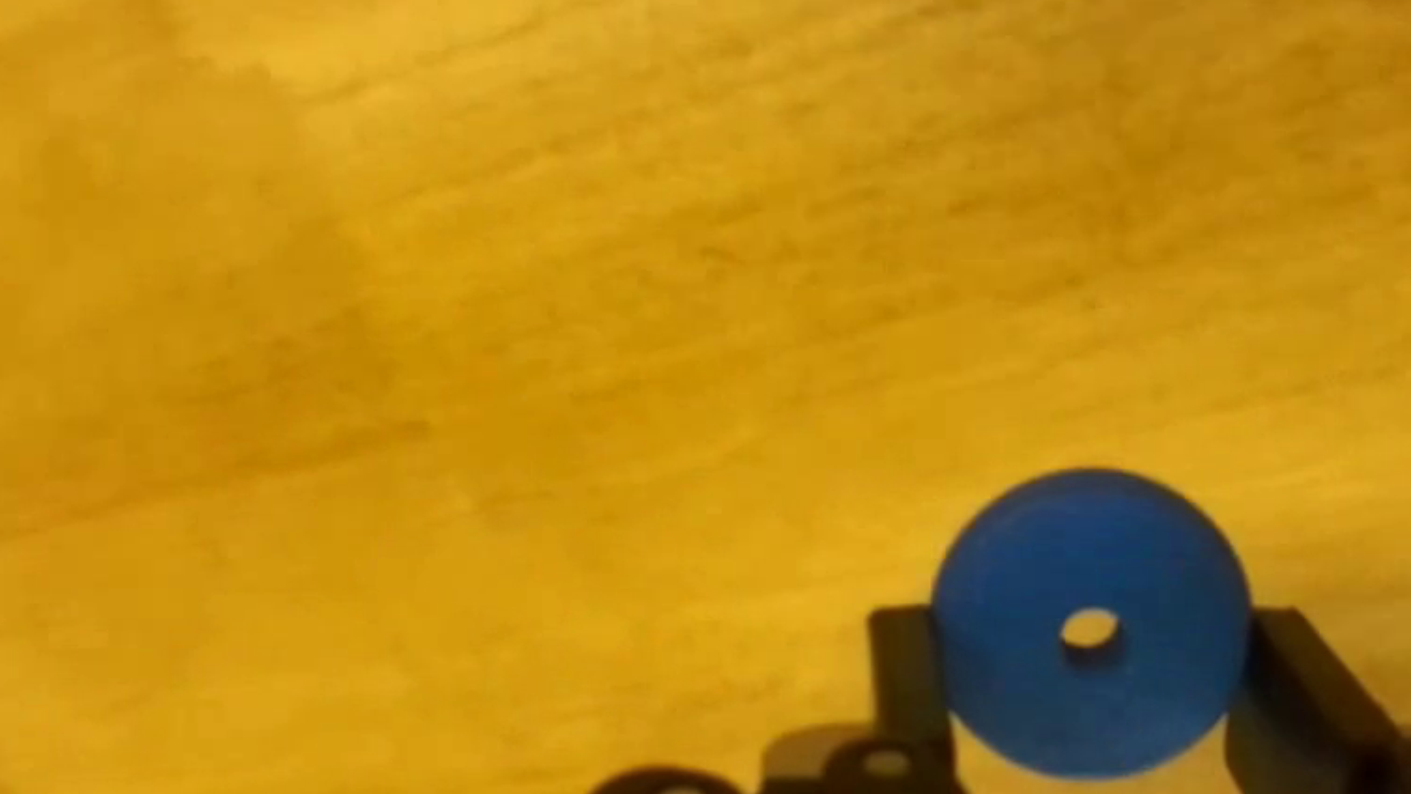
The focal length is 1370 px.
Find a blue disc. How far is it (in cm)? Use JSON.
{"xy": [1092, 540], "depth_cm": 15.8}
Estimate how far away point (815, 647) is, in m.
0.27
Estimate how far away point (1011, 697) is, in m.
0.16
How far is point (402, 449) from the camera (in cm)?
28.3
